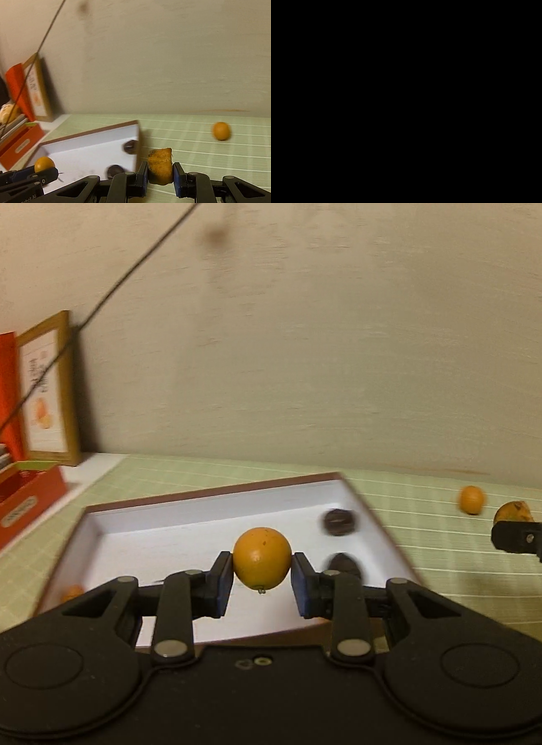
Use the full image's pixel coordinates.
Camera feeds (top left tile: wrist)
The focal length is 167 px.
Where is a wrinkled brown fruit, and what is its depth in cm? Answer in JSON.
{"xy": [160, 165], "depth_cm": 11.6}
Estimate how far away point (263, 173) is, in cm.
23.5
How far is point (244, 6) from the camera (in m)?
0.262
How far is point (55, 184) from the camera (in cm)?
31.6
